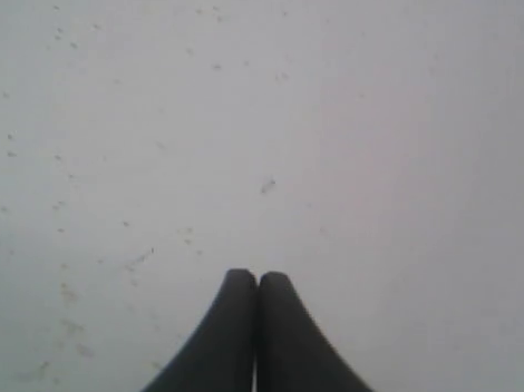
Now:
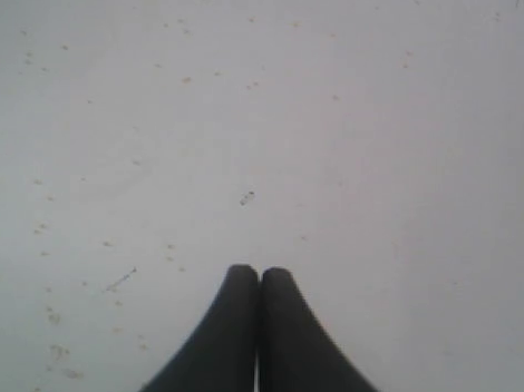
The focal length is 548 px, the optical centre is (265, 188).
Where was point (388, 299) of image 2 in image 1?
[394, 293]
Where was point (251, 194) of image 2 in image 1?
[272, 183]
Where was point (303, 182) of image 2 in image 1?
[318, 175]
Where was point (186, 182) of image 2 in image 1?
[205, 168]
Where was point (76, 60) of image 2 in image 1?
[102, 40]
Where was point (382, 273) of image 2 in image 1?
[390, 268]
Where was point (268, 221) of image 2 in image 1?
[282, 211]
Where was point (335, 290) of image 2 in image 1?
[343, 282]
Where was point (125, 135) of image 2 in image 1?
[147, 117]
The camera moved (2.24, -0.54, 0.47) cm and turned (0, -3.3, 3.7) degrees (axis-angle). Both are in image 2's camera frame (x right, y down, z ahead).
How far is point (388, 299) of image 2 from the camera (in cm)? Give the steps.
Same point in image 1: (394, 293)
Lens distortion: small
Without the rotation = (394, 293) rotated by (0, 3.3, -3.7) degrees = (434, 285)
Parallax in x = 434 − 388 = 46 px
Pixels from centre = 434 − 265 = 169 px
Depth = (focal length × move right − pixels from centre × move ahead) / parallax = (548 × 2.24 − 169 × 0.47) / 46 = (1227.52 − 79.43) / 46 = 1148.09 / 46 = 25.0 cm
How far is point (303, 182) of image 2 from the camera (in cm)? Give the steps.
Same point in image 1: (318, 175)
Lens distortion: small
Without the rotation = (318, 175) rotated by (0, 3.3, -3.7) degrees = (349, 170)
Parallax in x = 349 − 303 = 46 px
Pixels from centre = 349 − 265 = 84 px
Depth = (focal length × move right − pixels from centre × move ahead) / parallax = (548 × 2.24 − 84 × 0.47) / 46 = (1227.52 − 39.48) / 46 = 1188.04 / 46 = 25.8 cm
